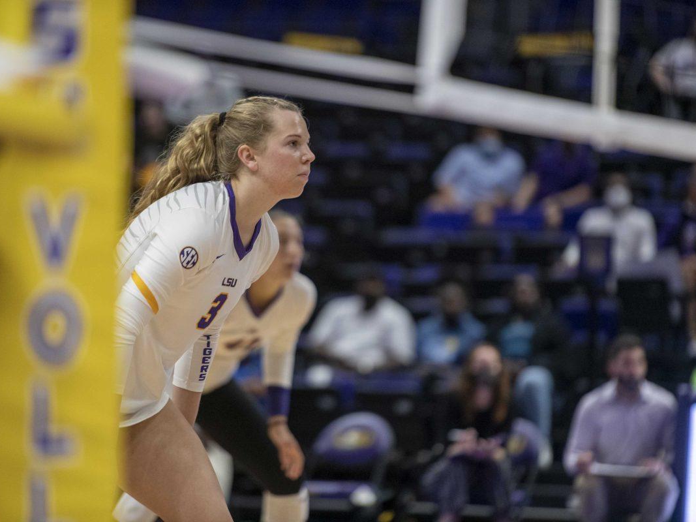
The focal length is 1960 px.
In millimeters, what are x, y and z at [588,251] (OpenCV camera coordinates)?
(2046, -81, 16732)

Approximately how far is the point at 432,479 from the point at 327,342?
4.36m

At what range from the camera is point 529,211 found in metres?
21.0

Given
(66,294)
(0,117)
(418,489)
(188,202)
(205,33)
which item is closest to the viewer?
(0,117)

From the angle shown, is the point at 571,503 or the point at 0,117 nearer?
the point at 0,117

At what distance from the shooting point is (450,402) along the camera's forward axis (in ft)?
45.3

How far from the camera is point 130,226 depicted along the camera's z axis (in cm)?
630

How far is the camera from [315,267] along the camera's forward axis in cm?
2017

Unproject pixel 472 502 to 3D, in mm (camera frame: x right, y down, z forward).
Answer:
(863, 1674, 13592)

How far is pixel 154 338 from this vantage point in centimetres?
648

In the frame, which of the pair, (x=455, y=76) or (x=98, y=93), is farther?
(x=455, y=76)

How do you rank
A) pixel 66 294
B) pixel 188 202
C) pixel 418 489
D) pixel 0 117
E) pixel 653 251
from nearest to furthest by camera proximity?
pixel 0 117, pixel 66 294, pixel 188 202, pixel 418 489, pixel 653 251

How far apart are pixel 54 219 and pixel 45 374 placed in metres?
0.24

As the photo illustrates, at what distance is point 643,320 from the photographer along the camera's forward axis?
16235mm

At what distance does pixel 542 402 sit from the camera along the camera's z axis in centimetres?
1406

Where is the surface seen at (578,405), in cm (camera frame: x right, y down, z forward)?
(173, 108, 1467)

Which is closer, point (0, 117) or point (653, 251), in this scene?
point (0, 117)

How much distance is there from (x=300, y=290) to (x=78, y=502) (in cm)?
625

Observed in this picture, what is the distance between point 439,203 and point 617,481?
9.44 metres

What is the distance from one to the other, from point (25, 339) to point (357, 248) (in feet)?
60.0

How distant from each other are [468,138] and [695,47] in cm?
486

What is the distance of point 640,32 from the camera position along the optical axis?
2022cm

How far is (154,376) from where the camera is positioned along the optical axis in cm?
645
